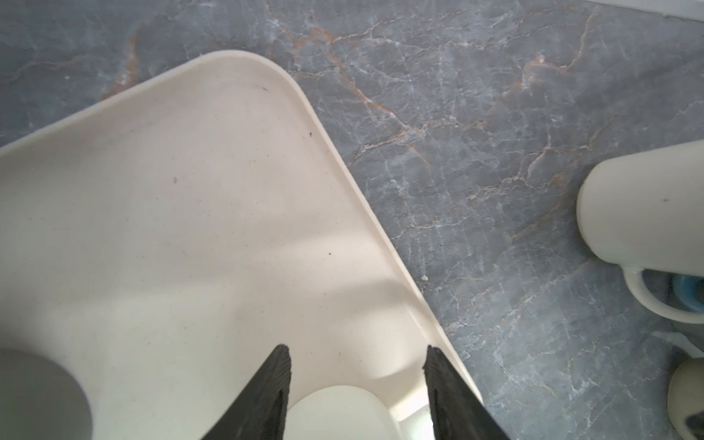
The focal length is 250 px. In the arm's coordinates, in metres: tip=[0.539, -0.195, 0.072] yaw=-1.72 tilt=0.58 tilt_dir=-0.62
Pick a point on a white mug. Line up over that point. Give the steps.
White mug: pixel (641, 193)
Spot straight below the gripper: (331, 313)
Error right in the picture ≈ 0.201 m
Error up in the picture ≈ 0.069 m
Picture right, in the arm's axes = (cos(yaw), sin(yaw)) = (cos(-1.72), sin(-1.72)) = (-0.149, -0.989)
Picture up, in the arm's axes = (-sin(yaw), cos(yaw)) = (0.989, -0.149)
Move = error right × picture right + error up × picture up = 0.201 × (-0.149, -0.989) + 0.069 × (0.989, -0.149) = (0.038, -0.209) m
Target = tip + move = (0.539, -0.195) + (0.038, -0.209) = (0.577, -0.404) m
Distance to move = √(0.038² + (-0.209)²) = 0.212 m
Already lined up (within 0.02 m)? 0.212 ≥ 0.02, so no
